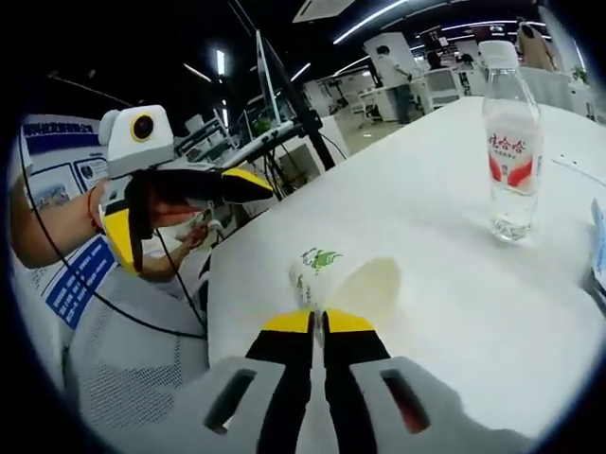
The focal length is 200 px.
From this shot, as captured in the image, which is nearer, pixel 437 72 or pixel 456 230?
pixel 456 230

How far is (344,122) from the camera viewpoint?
175.82 inches

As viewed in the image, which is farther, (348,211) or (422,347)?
(348,211)

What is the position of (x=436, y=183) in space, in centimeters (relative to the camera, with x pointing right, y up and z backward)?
(18.0, 5.4, -24.9)

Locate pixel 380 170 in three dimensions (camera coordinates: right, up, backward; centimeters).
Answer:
(12.7, 9.6, -36.2)

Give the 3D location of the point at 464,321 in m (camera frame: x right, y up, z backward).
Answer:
(0.114, -0.076, -0.104)

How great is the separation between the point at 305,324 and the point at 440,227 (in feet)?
0.59

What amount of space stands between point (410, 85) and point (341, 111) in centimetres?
226.4

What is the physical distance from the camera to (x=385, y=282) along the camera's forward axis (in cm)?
12.5

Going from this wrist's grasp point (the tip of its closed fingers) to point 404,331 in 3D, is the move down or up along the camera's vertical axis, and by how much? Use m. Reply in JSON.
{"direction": "down", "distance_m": 0.031}

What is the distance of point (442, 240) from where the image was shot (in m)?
0.17

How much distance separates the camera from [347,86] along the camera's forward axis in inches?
166.32

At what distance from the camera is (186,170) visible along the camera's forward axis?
0.509 feet

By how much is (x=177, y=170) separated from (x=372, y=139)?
341.3 centimetres

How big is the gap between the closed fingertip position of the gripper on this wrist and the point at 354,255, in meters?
0.04

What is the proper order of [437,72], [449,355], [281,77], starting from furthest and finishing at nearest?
[437,72] > [281,77] > [449,355]

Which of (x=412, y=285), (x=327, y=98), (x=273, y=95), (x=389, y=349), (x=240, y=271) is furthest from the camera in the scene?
(x=327, y=98)

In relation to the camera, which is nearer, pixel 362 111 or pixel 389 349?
pixel 389 349

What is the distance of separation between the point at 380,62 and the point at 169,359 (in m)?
3.92

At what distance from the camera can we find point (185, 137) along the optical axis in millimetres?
3604

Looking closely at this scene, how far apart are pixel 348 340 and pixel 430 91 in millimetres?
2947

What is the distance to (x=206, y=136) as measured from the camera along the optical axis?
148.17 inches

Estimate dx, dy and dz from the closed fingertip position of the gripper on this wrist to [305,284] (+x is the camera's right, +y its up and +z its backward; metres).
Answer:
(-0.018, 0.009, -0.012)

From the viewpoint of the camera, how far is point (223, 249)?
0.40m

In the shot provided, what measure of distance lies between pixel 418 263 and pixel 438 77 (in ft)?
9.11

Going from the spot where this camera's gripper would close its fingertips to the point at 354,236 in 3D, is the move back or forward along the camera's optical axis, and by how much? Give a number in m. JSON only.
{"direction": "forward", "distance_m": 0.120}

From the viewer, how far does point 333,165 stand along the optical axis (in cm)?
61.5
